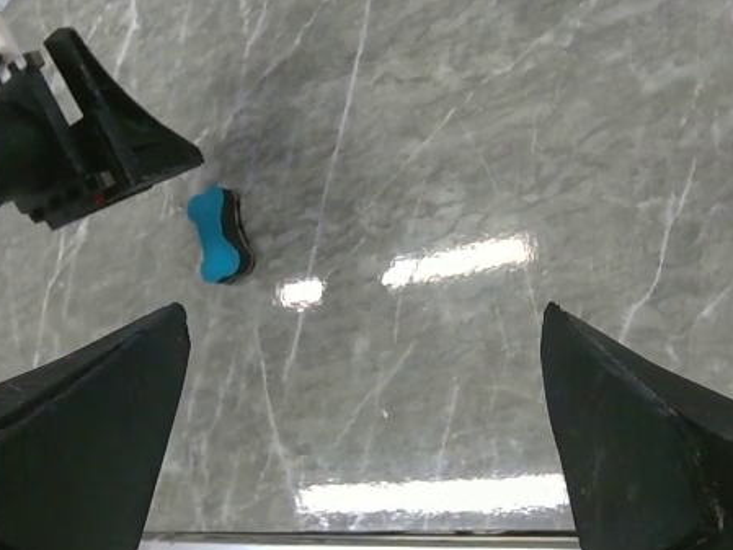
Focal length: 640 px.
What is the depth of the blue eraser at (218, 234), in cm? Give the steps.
True span ~ 3.3 cm
Opposite edges: (199, 239), (242, 229)
Span in the image = sqrt((242 - 199)**2 + (239 - 229)**2) = 44 px
Distance from the camera = focal length * true span / span in the image = 640 * 3.3 / 44 = 48.0 cm
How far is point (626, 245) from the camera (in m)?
0.367
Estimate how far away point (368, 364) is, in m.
0.434
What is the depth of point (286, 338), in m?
0.467
